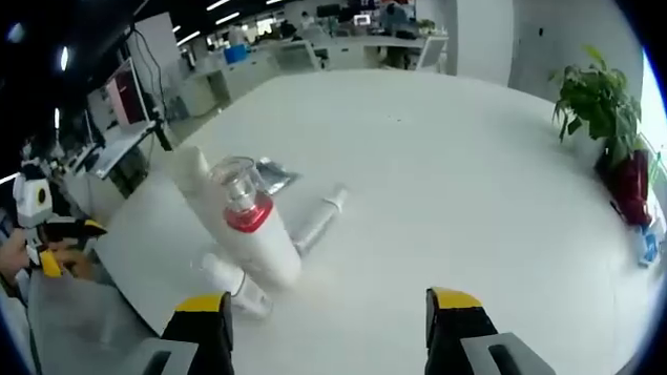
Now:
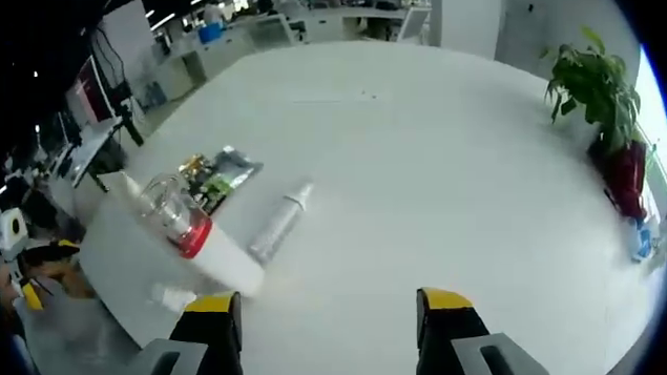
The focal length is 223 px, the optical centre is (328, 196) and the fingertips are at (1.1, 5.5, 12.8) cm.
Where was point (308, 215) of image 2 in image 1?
[343, 218]
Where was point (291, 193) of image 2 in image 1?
[328, 197]
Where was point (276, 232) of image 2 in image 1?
[315, 229]
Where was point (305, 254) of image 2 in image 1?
[340, 251]
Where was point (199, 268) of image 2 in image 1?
[252, 247]
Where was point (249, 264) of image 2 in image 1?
[293, 253]
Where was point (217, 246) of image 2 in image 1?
[271, 229]
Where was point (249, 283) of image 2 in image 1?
[290, 272]
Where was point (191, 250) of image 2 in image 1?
[252, 225]
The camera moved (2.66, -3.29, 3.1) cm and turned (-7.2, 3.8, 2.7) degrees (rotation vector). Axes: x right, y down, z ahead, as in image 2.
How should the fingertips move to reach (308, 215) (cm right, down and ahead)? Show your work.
Same point in image 1: (343, 218)
Lens distortion: small
Corrected for the turn = (343, 218) rotated by (7.2, -3.8, -2.7) degrees = (328, 190)
Parallax in y = 190 - 215 = -25 px
Pixels from centre = 190 - 196 = -6 px
Depth = (focal length * move down - pixels from centre * move ahead) / parallax = (223 * (-3.29) - (-6) * 3.1) / (-25) = (-733.67 - (-18.6)) / (-25) = -715.07 / (-25) = 28.6 cm
Right of the camera = (x - centre x) * depth / focal length = (308 - 328) * 28.6 / 223 = -2.6 cm
Down from the camera = (y - centre y) * depth / focal length = (215 - 196) * 28.6 / 223 = 2.4 cm
From the fingertips = (right, down, depth) - fingertips = (-2.6, 2.4, 28.6) - (1.1, 5.5, 12.8) = (-3.7, -3.1, 15.8) cm
Between the fingers? no
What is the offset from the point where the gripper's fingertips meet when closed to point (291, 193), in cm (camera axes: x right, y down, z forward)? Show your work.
Same point in image 1: (328, 197)
Lens distortion: small
Corrected for the turn = (328, 197) rotated by (7.2, -3.8, -2.7) degrees = (313, 169)
Parallax in y = 169 - 193 = -24 px
Pixels from centre = 169 - 196 = -27 px
Depth = (focal length * move down - pixels from centre * move ahead) / parallax = (223 * (-3.29) - (-27) * 3.1) / (-24) = (-733.67 - (-83.7)) / (-24) = -649.97 / (-24) = 27.1 cm
Right of the camera = (x - centre x) * depth / focal length = (291 - 328) * 27.1 / 223 = -4.5 cm
Down from the camera = (y - centre y) * depth / focal length = (193 - 196) * 27.1 / 223 = -0.4 cm
From the fingertips = (right, down, depth) - fingertips = (-4.5, -0.4, 27.1) - (1.1, 5.5, 12.8) = (-5.6, -5.9, 14.3) cm
Between the fingers? no
